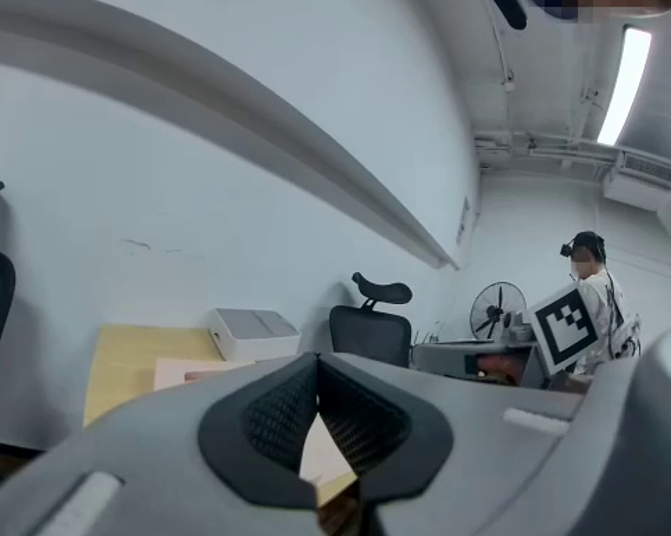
- camera depth of the spot at pixel (463, 257): 317 cm
- 3D distance between the spot at pixel (463, 257) and the spot at pixel (349, 140): 320 cm
- range the spot at pixel (388, 333) to the spot at pixel (411, 302): 108 cm
- the spot at pixel (452, 90) depth estimate: 159 cm
- the spot at pixel (275, 235) / the spot at pixel (310, 246) distance: 20 cm
